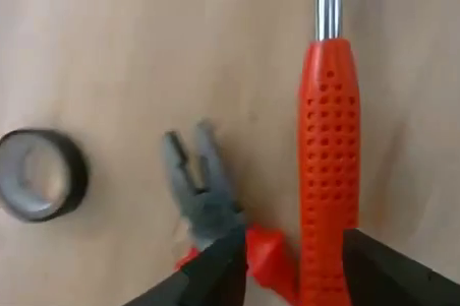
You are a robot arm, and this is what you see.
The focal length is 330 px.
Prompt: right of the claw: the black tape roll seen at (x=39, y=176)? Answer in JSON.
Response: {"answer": false}

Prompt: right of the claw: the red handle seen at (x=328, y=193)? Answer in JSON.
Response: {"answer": true}

